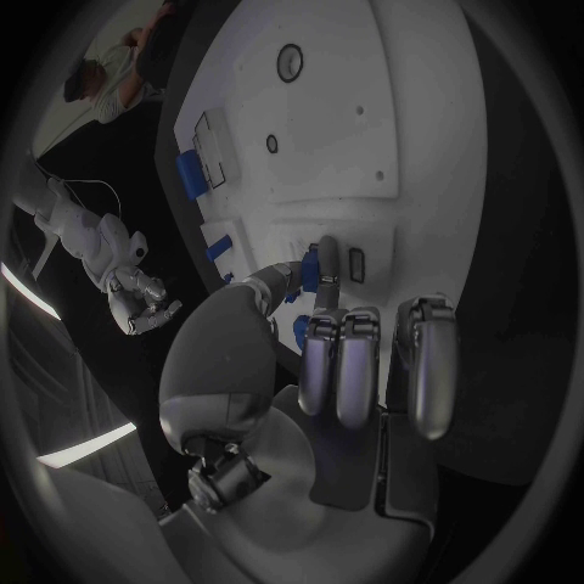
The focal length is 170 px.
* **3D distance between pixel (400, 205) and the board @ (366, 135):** 1.5in
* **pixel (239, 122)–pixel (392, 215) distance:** 6.1in
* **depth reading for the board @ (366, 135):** 2.7in
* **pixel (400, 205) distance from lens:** 3.3in
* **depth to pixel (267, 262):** 8.7in
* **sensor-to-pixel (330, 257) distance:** 4.8in
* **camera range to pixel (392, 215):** 3.6in
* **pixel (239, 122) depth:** 5.0in
